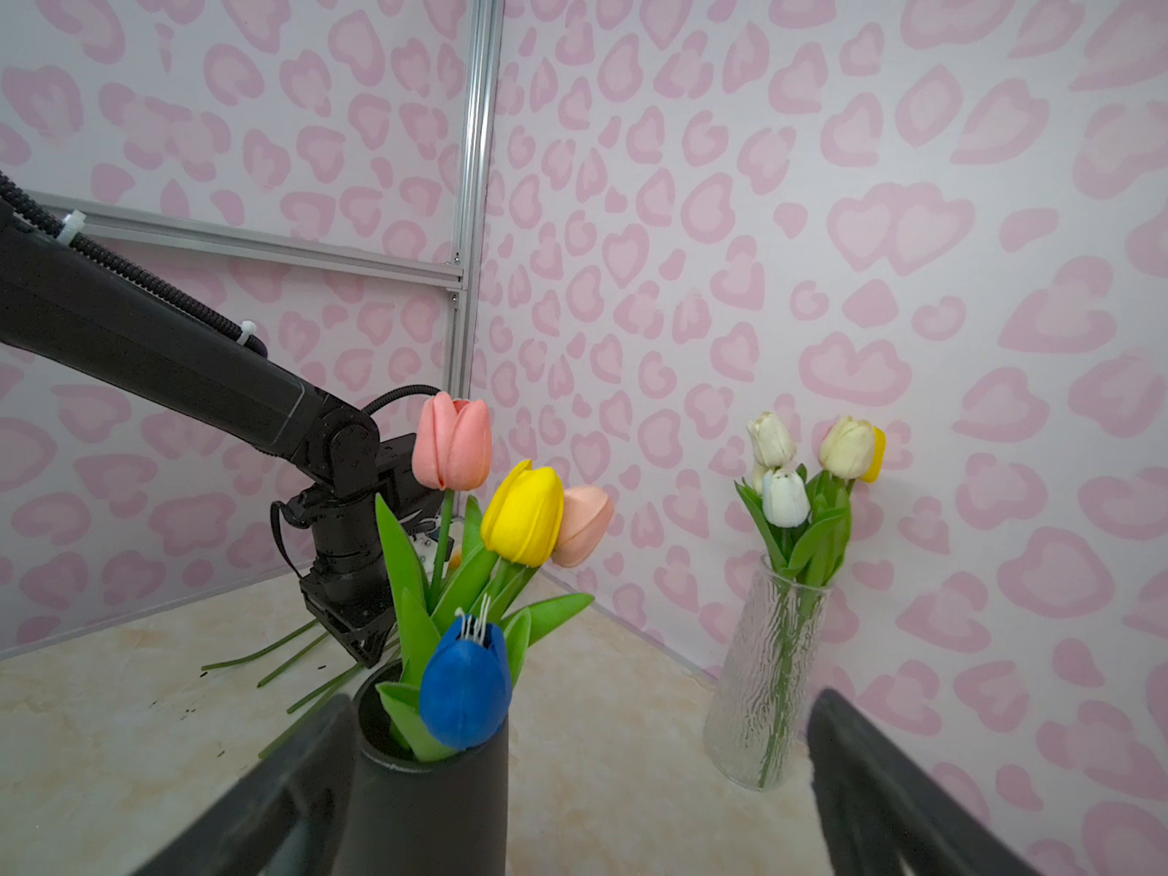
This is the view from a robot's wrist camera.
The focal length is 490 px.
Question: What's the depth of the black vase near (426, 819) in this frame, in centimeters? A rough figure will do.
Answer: 20 cm.

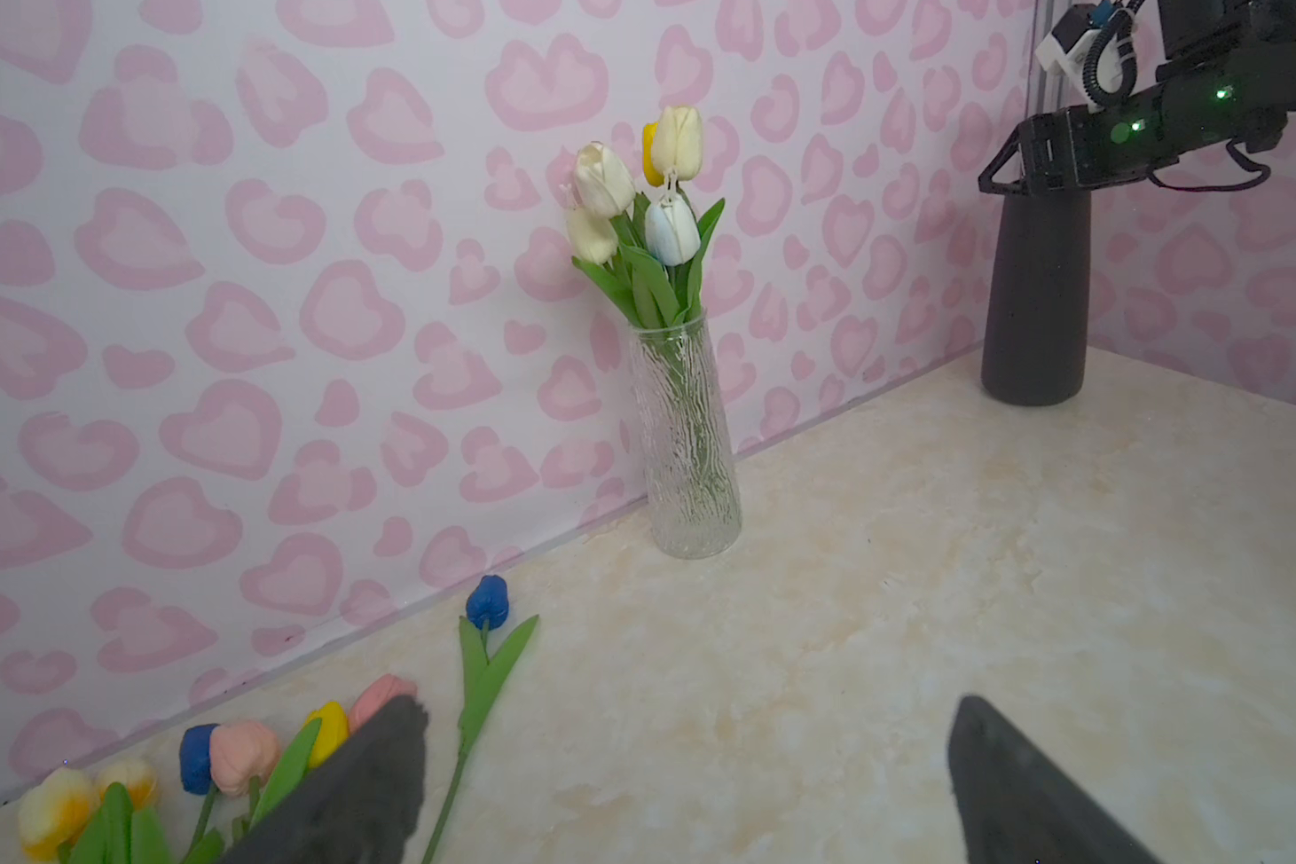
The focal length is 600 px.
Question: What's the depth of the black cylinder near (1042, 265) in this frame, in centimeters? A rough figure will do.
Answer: 58 cm.

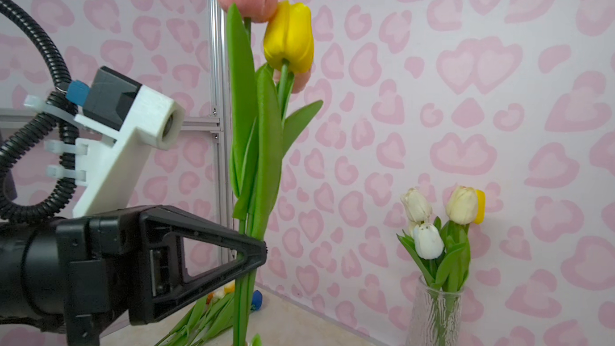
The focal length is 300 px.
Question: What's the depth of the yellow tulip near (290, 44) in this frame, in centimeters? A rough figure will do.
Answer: 18 cm.

